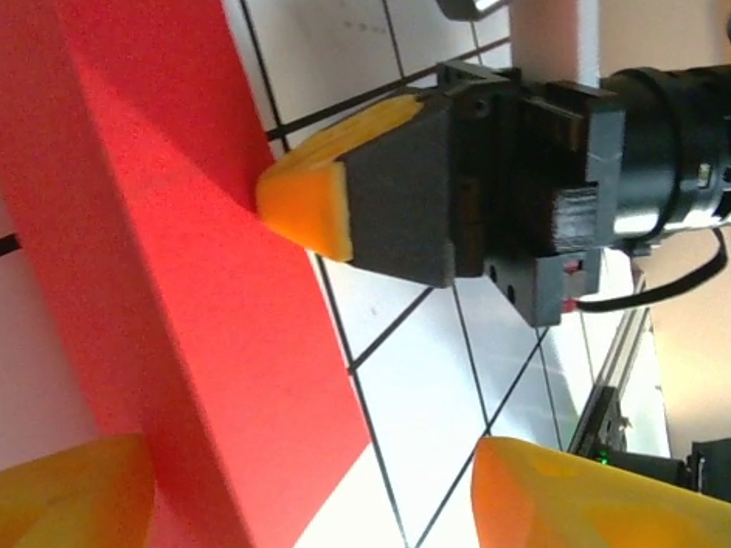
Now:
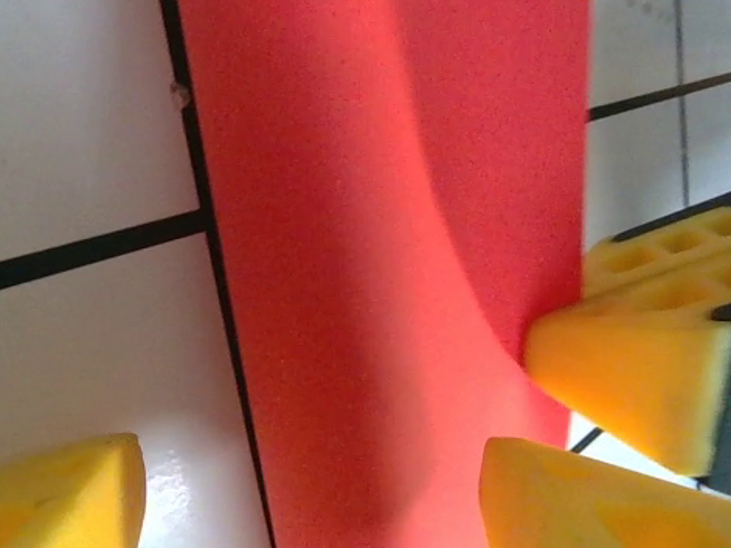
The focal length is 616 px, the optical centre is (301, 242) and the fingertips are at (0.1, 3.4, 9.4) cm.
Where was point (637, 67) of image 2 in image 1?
[362, 69]
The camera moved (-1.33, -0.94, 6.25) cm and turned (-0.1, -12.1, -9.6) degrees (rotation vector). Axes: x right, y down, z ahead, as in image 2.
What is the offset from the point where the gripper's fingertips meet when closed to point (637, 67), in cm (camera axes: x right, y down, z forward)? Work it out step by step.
Same point in image 1: (362, 69)
Lens distortion: small
With the camera's turn undone = (362, 69) rotated by (0.1, 12.1, 9.6) degrees = (528, 84)
Shift in x = 528 - 637 = -109 px
Pixels from centre = 528 - 301 = 227 px
Depth = (focal length · move right - pixels from centre · move ahead) / shift = (616 · (-1.33) - 227 · 6.25) / (-109) = (-819.28 - 1418.75) / (-109) = -2238.03 / (-109) = 20.5 cm
Right of the camera ≈ 11.3 cm
Down from the camera ≈ -5.9 cm
From the fingertips = (right, down, depth) - fingertips = (11.3, -5.9, 20.5) - (0.1, 3.4, 9.4) = (11.2, -9.3, 11.1) cm
Between the fingers? no
